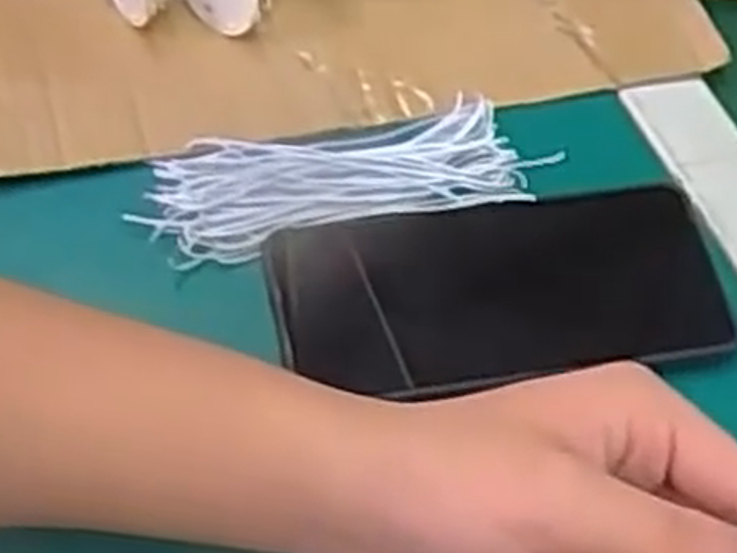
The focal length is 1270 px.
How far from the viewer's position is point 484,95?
51.1 centimetres

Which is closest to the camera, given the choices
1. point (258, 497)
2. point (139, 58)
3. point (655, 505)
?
point (655, 505)

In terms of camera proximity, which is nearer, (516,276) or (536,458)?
(536,458)

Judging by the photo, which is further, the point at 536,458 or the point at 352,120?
the point at 352,120

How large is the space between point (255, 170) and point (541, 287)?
114mm

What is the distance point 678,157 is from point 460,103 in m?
0.090

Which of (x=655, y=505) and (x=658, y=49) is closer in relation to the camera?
(x=655, y=505)

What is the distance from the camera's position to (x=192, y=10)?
518 millimetres

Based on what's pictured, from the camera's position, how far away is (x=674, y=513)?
29.6cm

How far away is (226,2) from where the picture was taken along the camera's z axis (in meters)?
0.507

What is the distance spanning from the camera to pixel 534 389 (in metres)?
0.330

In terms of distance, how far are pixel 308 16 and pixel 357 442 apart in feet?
0.818

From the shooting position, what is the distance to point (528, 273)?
1.530ft

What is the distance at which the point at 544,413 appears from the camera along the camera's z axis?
1.053ft

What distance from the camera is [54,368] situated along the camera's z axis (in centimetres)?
35.4

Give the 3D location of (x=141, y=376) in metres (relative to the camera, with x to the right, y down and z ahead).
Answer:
(-0.063, 0.028, 0.350)

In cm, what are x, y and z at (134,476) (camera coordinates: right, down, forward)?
(-6.4, 5.4, 34.4)

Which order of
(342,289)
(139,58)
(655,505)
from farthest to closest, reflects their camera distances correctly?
(139,58), (342,289), (655,505)

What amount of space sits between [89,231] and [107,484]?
0.138 meters

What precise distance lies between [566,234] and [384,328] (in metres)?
0.077

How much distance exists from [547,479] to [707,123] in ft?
0.881

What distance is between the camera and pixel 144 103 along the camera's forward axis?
49.2cm

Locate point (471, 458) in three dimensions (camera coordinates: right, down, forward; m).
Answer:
(0.025, 0.044, 0.308)
